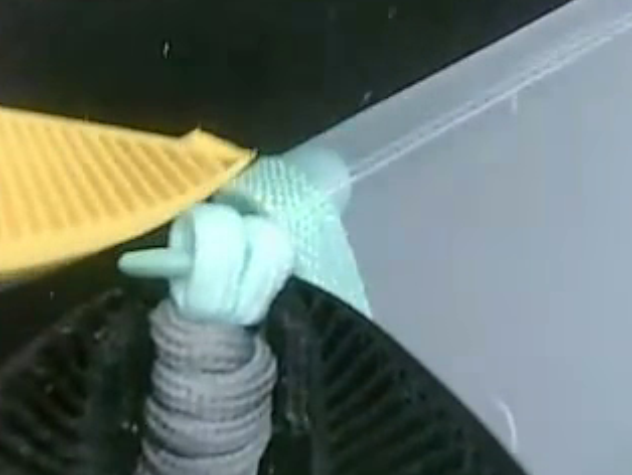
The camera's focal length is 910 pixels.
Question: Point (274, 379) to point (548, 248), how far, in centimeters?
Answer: 12.9 centimeters or so.

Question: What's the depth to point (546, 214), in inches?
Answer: Its depth is about 9.2 inches.

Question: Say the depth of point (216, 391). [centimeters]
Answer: 11.9 centimeters or so.

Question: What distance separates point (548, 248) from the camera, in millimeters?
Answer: Estimated at 234 millimeters.

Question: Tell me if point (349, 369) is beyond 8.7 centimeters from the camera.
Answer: yes

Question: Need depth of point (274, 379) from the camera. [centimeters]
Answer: The depth is 12.4 centimeters.

